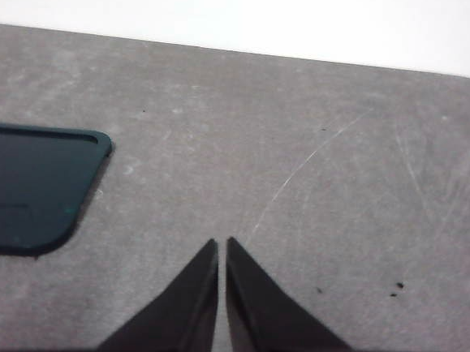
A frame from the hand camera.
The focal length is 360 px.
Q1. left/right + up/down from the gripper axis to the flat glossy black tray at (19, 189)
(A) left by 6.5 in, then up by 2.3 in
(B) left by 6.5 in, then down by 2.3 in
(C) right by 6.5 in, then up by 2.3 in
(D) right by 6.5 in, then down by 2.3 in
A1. B

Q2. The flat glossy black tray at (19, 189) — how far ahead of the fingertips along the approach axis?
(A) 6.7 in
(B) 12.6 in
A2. A

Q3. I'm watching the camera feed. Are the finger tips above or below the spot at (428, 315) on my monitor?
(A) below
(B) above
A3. B

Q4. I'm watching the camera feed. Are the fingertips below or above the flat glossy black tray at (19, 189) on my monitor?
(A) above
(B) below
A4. B

